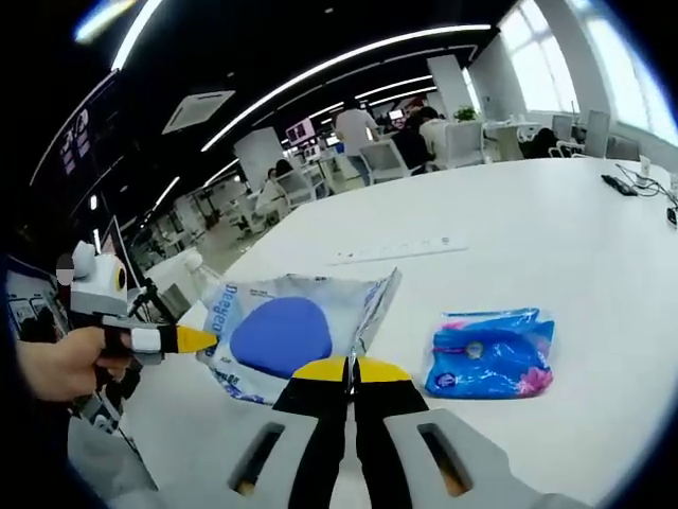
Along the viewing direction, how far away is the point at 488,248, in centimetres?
The range from the camera to the point at 488,248 is 32.7 centimeters.
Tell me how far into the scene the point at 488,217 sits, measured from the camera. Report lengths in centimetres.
Measured from the camera, the point at 488,217 is 40.4 centimeters away.
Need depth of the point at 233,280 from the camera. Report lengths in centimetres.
The camera is separated from the point at 233,280 by 61.6 centimeters.
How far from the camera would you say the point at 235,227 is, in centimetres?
The image puts the point at 235,227 at a depth of 451.1 centimeters.
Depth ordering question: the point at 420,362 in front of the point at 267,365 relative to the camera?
No
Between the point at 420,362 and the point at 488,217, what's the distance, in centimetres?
The point at 488,217 lies at a distance from the point at 420,362 of about 35.0 centimeters.
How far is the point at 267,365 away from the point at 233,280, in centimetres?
Taking depth into account, the point at 267,365 and the point at 233,280 are 54.5 centimeters apart.
